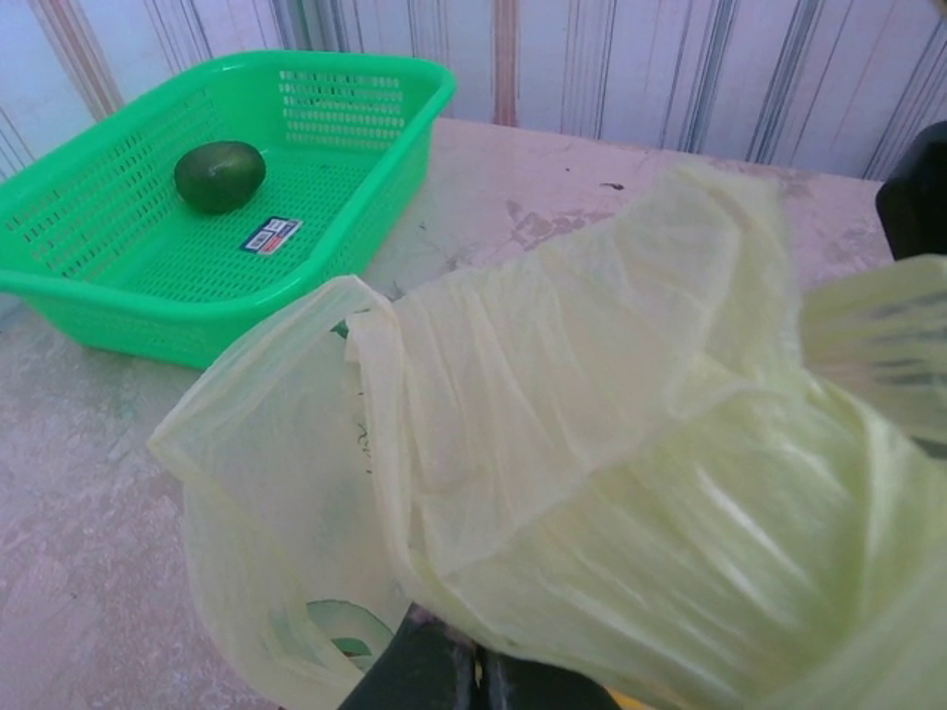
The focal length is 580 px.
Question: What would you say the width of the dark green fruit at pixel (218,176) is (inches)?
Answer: 3.2

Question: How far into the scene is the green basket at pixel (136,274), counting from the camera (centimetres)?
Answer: 48.2

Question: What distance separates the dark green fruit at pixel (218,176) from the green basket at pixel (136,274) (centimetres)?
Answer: 10.9

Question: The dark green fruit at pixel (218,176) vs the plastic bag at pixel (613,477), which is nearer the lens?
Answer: plastic bag

